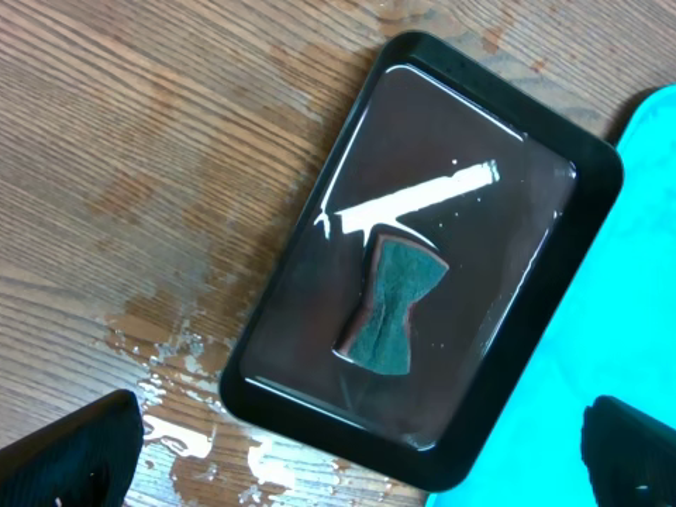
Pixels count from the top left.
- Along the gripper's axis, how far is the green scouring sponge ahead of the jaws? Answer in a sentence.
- Counting only the direction the gripper points, the green scouring sponge is ahead of the jaw tips by 20.1 cm.
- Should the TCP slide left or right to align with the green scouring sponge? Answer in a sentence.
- The side of the gripper that the green scouring sponge is on is the right.
